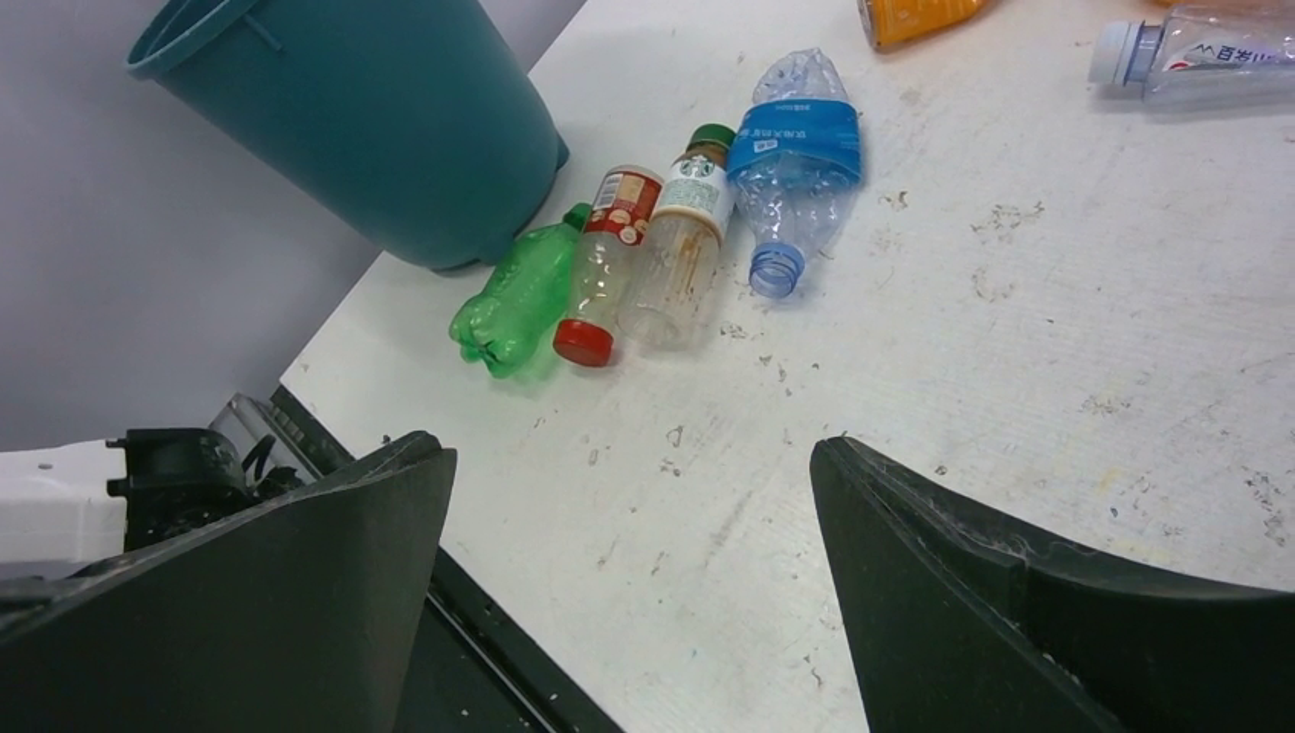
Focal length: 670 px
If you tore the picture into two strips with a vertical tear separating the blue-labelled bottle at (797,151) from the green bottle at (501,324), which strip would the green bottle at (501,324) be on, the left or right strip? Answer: left
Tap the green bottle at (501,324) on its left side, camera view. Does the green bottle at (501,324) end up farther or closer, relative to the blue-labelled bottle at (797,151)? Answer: closer
